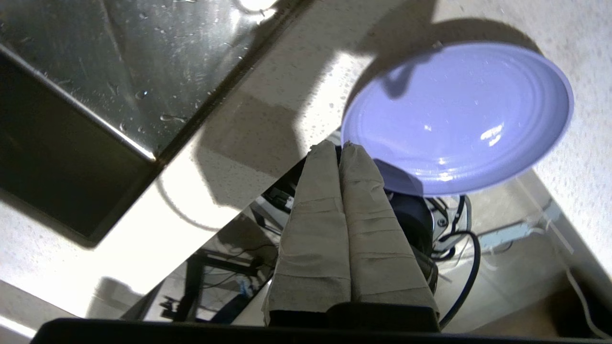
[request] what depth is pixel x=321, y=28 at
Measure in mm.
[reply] 267
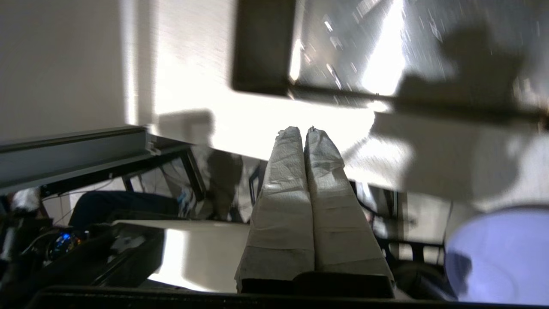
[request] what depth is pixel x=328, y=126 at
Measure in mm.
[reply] 383
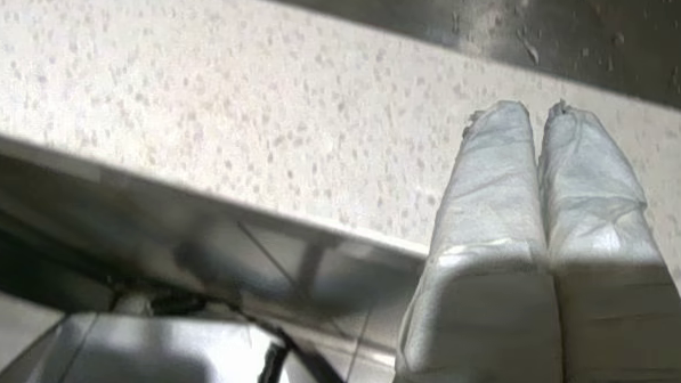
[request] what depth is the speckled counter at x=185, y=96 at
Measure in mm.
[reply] 352
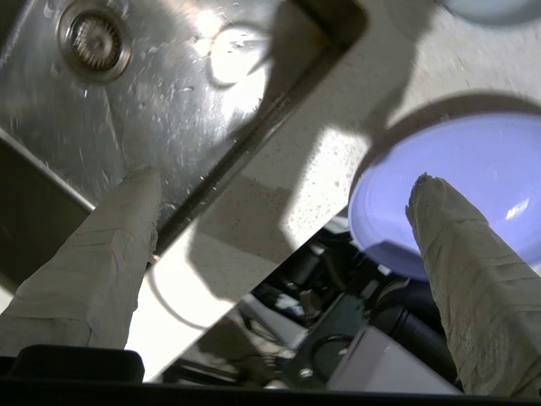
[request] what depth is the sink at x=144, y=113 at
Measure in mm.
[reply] 576
